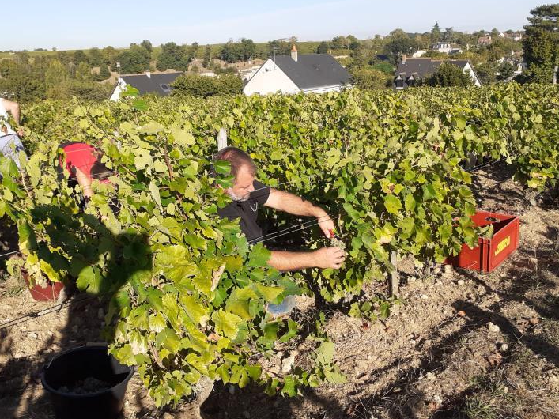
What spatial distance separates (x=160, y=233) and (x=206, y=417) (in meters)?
1.36

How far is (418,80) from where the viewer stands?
41824 millimetres

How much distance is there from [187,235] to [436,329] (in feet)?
7.47

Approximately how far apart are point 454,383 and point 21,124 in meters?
7.26

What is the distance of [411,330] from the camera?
370 cm

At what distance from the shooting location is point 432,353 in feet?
11.0

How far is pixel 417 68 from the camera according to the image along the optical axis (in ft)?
170

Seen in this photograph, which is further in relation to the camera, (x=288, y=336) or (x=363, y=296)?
(x=363, y=296)

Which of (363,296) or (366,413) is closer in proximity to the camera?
(366,413)

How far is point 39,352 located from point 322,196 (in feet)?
7.74

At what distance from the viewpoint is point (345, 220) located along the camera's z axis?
3.26 metres

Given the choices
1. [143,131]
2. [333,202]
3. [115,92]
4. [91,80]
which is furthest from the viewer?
[91,80]

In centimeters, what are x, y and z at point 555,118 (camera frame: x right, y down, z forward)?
(347, -114, 636)

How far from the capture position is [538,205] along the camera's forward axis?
6446 mm

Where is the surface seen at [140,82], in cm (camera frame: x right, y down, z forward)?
(-1401, -1278, 5045)

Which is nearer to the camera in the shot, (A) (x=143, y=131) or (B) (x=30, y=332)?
(A) (x=143, y=131)

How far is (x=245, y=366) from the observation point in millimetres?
2663

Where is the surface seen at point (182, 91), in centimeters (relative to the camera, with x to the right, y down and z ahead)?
(-870, -1058, 4487)

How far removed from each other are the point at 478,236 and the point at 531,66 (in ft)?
150

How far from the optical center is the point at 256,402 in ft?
10.2

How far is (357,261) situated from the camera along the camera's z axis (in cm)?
336

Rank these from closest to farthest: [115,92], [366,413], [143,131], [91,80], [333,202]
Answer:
[143,131]
[366,413]
[333,202]
[115,92]
[91,80]

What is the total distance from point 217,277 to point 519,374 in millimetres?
1936
